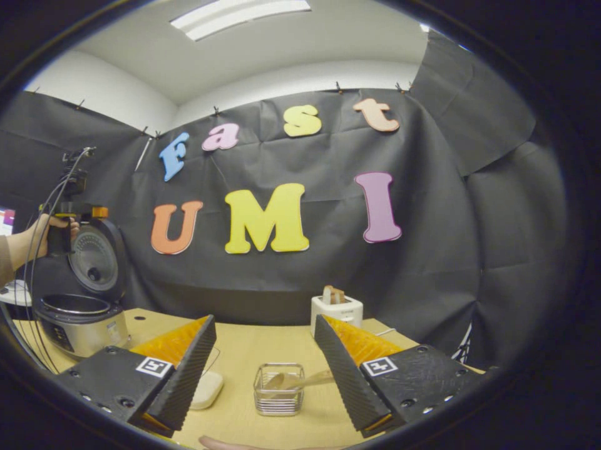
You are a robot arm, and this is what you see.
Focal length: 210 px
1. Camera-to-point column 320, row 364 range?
The camera is 15.4 in from point column 320, row 364.
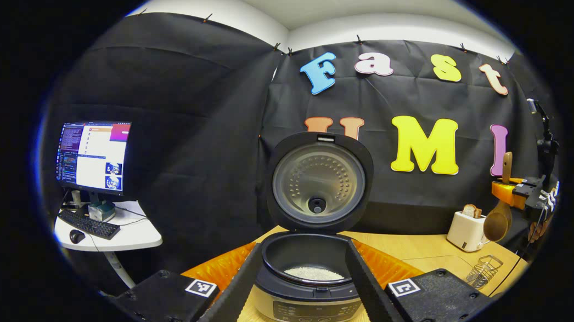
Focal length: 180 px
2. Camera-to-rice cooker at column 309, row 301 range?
The camera is 5.9 in from the rice cooker at column 309, row 301.
